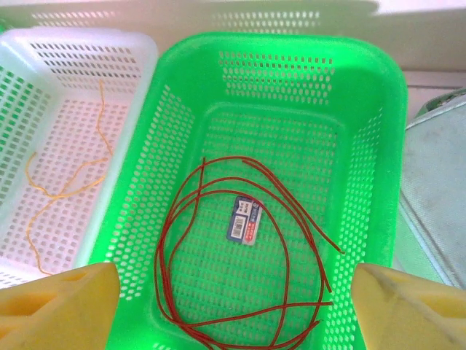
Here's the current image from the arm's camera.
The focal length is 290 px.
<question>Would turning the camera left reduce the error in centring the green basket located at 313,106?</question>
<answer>no</answer>
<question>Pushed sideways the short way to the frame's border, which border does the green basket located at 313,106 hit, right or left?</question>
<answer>right</answer>
